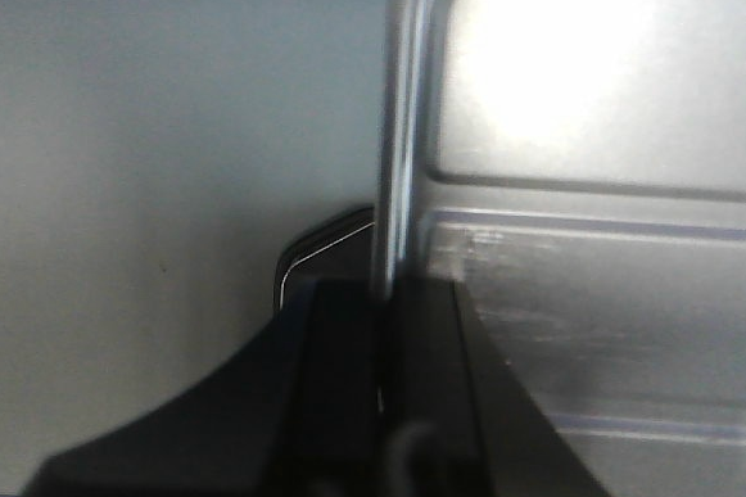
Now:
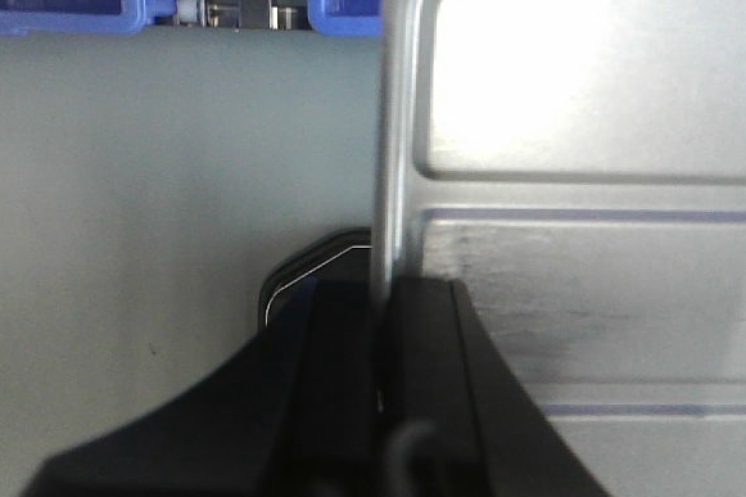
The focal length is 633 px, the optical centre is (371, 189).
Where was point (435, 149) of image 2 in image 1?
[444, 151]
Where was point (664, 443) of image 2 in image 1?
[673, 461]
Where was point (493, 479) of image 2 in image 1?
on the gripper
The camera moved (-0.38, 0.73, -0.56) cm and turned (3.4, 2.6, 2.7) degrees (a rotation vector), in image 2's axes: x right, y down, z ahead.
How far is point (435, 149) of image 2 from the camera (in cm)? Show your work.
Match in image 1: (444, 151)
Lens distortion: small
Corrected for the turn = (444, 151) rotated by (-3.4, -2.6, -2.7) degrees = (414, 186)
Shift in y = 186 − 149 = 37 px
Pixels from centre = 186 − 189 = -3 px
Depth = (focal length × move down − pixels from centre × move ahead) / shift = (633 × 0.73 − (-3) × (-0.56)) / 37 = (462.09 − 1.68) / 37 = 460.41 / 37 = 12.4 cm
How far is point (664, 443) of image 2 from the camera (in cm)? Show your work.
Match in image 1: (673, 461)
Lens distortion: small
Corrected for the turn = (673, 461) rotated by (-3.4, -2.6, -2.7) degrees = (659, 486)
Shift in y = 486 − 443 = 43 px
Pixels from centre = 486 − 189 = 297 px
Depth = (focal length × move down − pixels from centre × move ahead) / shift = (633 × 0.73 − 297 × (-0.56)) / 43 = (462.09 − (-166.32)) / 43 = 628.41 / 43 = 14.6 cm
